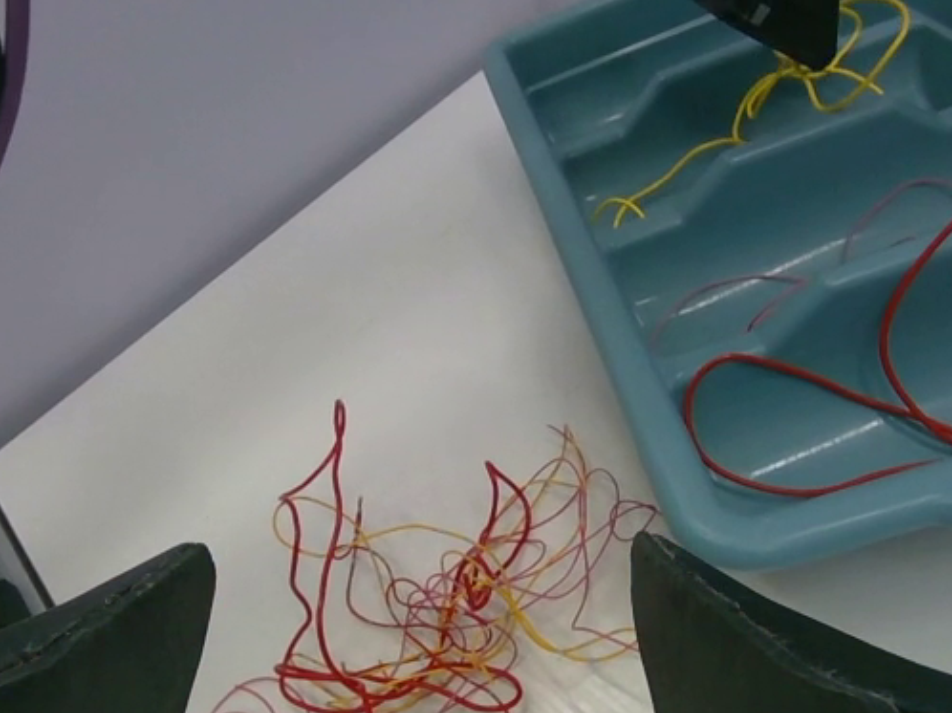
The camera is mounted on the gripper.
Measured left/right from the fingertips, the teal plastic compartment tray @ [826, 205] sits 22.8 centimetres right.
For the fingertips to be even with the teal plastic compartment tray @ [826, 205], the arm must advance 31.0 centimetres.
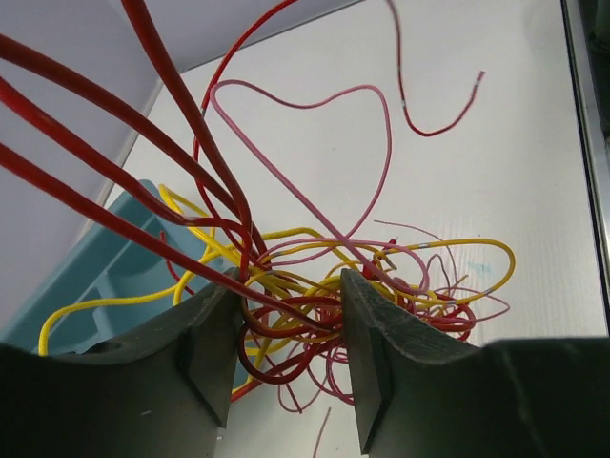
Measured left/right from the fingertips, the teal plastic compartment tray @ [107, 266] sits 24.5 centimetres left.
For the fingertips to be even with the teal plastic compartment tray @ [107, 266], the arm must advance 18.1 centimetres.
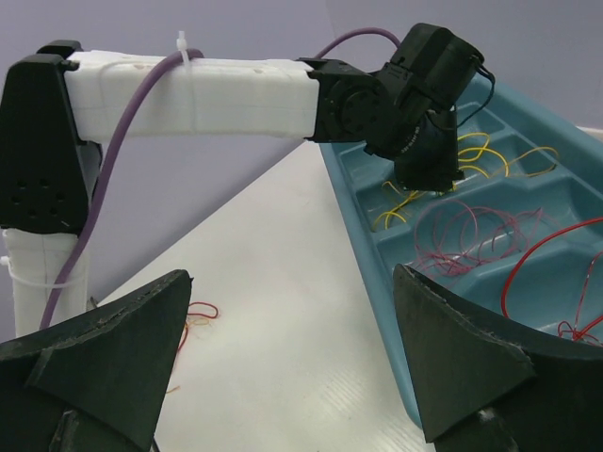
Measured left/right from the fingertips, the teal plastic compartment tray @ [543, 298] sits 24.6 centimetres right.
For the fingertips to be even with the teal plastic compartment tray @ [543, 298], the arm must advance 10.1 centimetres.
